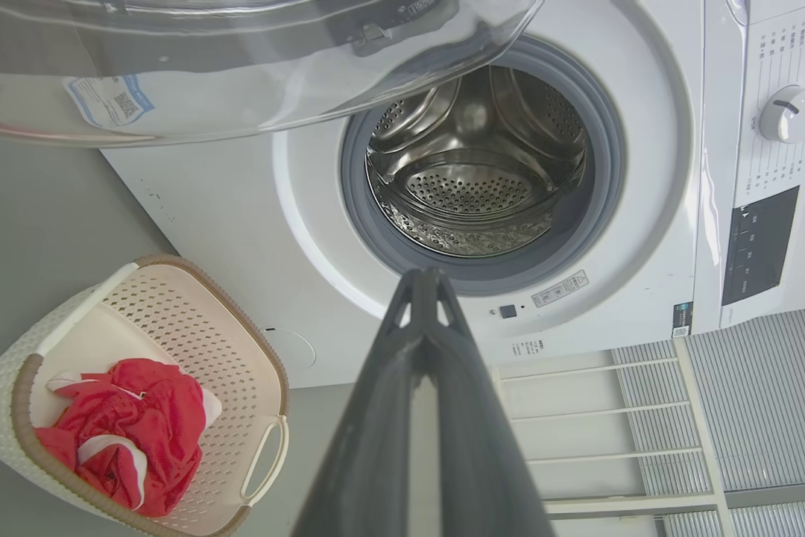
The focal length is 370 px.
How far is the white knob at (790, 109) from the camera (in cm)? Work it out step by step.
Physical size ≈ 5.5 cm
Edges: (783, 142), (796, 86)
Size in the image = sqrt((796 - 783)^2 + (142 - 86)^2) = 57 px
Distance = focal length * physical size / size in the image = 370 * 5.5 / 57 = 35.7 cm
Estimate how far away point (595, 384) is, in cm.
183.7
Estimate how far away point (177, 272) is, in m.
0.436
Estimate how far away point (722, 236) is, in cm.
44.0
